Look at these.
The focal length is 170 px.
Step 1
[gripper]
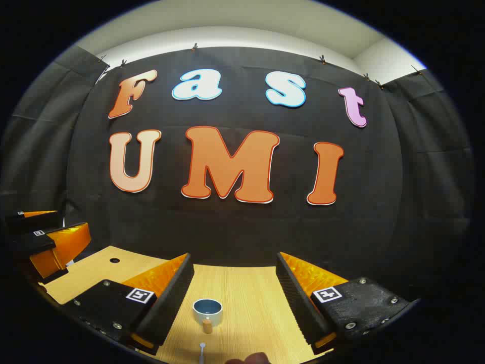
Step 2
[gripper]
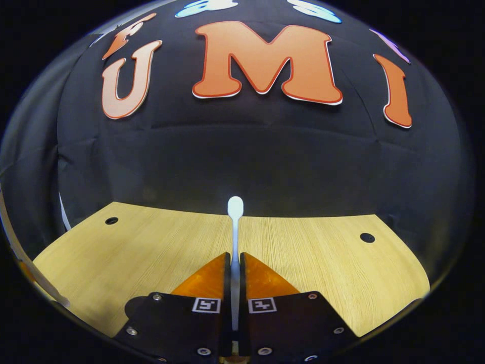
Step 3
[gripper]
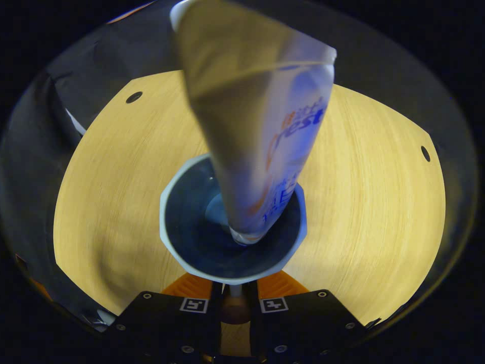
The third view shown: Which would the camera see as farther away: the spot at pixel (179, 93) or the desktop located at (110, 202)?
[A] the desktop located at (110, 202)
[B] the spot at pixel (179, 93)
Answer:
[B]
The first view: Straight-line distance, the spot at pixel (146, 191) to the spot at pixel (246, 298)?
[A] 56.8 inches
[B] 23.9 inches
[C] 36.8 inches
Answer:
[B]
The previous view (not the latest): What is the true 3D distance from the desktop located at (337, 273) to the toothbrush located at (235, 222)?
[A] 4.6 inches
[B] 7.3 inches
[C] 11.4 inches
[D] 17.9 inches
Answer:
[C]
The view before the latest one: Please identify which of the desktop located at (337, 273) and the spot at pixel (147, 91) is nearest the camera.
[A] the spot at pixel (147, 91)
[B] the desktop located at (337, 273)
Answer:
[B]
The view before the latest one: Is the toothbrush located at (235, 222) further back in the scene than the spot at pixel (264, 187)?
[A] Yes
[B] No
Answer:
[B]
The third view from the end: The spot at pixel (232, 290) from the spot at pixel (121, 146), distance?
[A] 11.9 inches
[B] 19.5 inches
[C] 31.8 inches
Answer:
[C]
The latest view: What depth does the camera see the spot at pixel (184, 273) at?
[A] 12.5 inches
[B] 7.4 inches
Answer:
[B]
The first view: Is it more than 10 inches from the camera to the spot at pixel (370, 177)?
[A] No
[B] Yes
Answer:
[B]
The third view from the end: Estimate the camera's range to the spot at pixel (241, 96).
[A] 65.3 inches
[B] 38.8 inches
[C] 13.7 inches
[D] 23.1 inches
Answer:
[D]
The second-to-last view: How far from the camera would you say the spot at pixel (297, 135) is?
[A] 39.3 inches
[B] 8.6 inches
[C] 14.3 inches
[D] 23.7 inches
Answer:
[C]
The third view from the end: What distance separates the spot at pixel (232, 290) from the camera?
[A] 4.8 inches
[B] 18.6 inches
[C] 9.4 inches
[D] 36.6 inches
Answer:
[B]
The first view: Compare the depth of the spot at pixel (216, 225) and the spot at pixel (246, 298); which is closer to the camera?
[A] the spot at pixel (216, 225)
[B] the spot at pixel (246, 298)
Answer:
[B]
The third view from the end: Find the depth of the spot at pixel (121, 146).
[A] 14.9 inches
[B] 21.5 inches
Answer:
[B]
